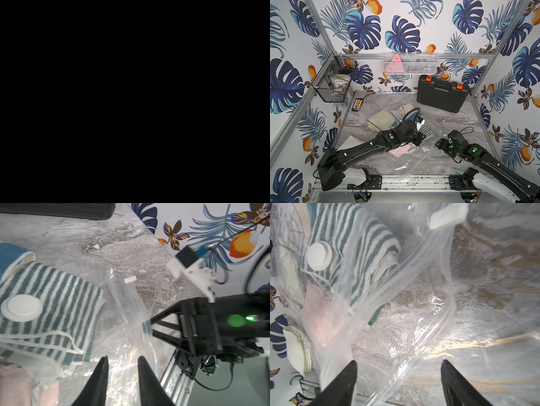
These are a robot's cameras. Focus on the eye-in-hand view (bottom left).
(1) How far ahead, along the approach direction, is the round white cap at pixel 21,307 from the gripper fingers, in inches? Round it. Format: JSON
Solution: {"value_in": 4}
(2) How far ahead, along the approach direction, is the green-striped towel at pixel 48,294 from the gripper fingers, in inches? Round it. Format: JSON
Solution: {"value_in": 6}
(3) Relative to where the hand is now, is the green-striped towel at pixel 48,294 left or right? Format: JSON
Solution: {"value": "left"}
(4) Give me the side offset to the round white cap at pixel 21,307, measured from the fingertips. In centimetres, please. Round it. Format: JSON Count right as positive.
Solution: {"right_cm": -17}
